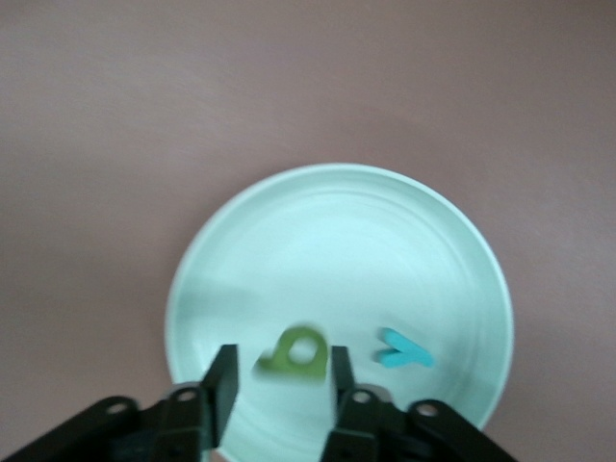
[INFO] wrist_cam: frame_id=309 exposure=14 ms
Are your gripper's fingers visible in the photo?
Yes, they are.
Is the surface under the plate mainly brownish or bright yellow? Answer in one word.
Brownish
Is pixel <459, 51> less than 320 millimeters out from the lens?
yes
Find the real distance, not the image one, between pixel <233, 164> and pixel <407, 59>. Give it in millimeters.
~126 millimeters
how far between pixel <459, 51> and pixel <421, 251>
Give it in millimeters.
~126 millimeters
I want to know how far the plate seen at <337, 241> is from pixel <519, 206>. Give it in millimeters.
~118 millimeters
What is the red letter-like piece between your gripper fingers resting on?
It's green, not red, and appears over a plate.
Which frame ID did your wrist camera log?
The logged frame ID was 309.
